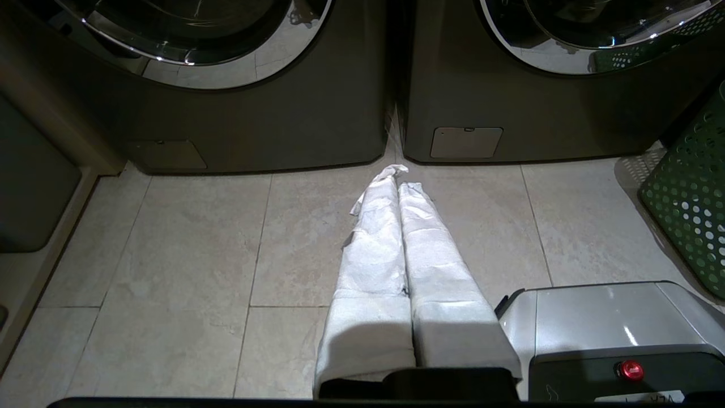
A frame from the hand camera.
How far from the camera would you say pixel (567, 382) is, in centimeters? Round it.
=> 49 centimeters
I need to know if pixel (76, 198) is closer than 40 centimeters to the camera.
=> nope
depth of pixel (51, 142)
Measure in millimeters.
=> 883 millimeters
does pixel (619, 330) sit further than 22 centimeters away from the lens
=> yep
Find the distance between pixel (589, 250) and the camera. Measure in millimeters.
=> 858 millimeters
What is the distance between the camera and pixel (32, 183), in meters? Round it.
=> 0.82 meters
